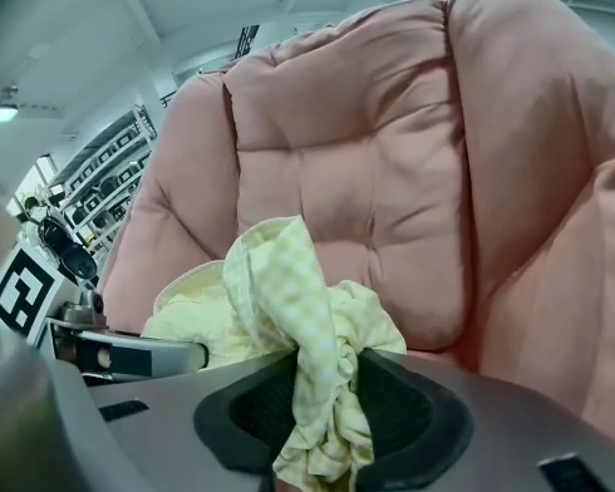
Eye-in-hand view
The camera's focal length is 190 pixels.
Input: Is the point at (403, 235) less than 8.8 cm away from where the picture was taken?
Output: no
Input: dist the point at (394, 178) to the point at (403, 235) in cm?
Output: Straight line: 6 cm.
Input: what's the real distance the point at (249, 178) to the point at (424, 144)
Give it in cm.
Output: About 25 cm, straight-line.
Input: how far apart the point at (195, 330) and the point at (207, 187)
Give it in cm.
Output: Estimated: 23 cm.
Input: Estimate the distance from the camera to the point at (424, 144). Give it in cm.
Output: Its depth is about 17 cm.
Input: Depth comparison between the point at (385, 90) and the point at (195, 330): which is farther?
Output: The farther one is the point at (385, 90).
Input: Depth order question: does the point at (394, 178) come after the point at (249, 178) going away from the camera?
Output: no
